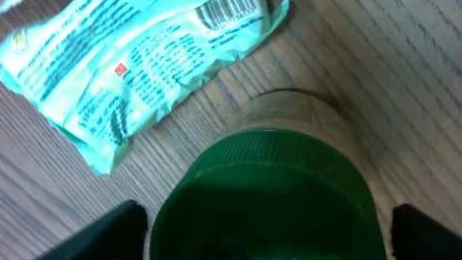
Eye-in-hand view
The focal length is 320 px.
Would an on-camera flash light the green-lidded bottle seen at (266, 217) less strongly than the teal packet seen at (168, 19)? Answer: no
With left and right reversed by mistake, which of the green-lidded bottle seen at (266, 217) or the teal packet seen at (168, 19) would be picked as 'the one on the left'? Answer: the green-lidded bottle
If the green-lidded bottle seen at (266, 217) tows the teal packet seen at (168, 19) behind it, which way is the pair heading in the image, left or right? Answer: right
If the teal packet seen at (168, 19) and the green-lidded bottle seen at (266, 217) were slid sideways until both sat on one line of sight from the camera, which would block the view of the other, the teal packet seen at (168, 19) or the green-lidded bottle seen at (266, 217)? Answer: the green-lidded bottle
